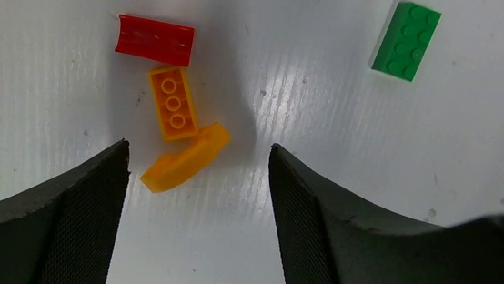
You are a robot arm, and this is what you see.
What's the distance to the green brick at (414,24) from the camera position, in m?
About 0.153 m
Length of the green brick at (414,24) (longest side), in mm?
About 31 mm
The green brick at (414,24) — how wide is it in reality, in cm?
About 1.8 cm
